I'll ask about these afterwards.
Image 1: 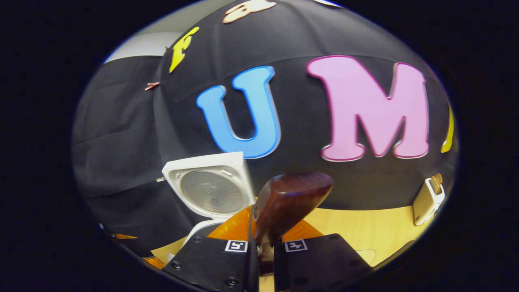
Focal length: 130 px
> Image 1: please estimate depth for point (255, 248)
approximately 6.4 centimeters
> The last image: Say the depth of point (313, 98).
approximately 26.1 centimeters
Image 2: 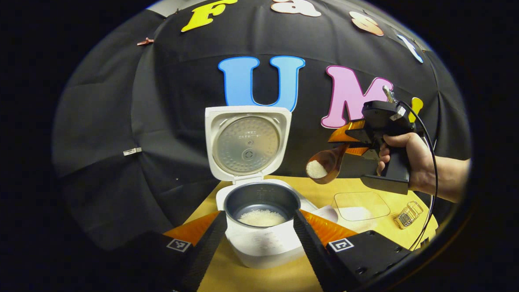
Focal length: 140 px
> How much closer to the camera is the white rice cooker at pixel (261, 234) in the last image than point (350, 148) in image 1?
8.2 centimeters
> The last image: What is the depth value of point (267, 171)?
approximately 46.0 centimeters
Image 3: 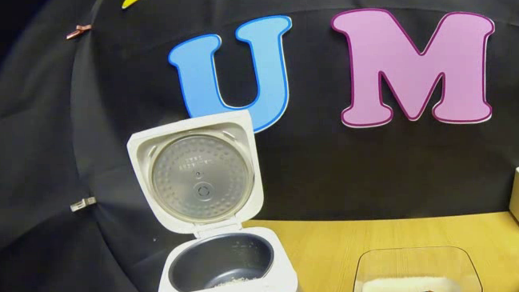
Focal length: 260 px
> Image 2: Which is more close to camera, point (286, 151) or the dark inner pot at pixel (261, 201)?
the dark inner pot at pixel (261, 201)
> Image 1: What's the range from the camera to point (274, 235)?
approximately 6.6 centimeters
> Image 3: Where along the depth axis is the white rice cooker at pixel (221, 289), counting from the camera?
approximately 27.7 centimeters
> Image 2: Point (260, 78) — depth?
approximately 47.9 centimeters
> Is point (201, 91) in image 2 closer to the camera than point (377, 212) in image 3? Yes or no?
yes
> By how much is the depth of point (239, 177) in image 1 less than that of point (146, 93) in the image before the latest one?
21.9 centimeters
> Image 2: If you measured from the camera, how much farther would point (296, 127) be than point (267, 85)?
approximately 7.5 centimeters
